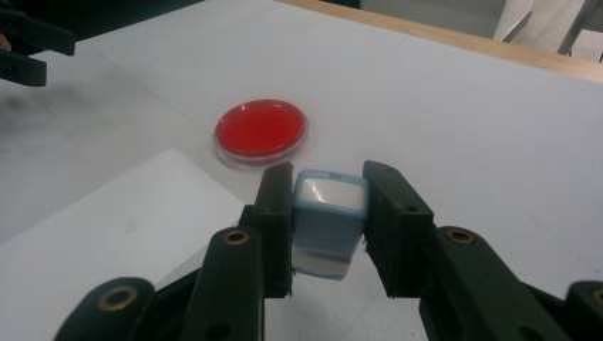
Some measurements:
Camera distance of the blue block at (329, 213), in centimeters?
8.4 centimeters.
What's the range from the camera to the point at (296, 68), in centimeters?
36.1 centimeters.
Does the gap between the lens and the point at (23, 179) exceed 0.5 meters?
No.
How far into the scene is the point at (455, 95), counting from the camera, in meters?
0.301 meters.
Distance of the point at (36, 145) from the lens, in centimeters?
28.7 centimeters.
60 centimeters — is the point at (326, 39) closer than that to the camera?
Yes.
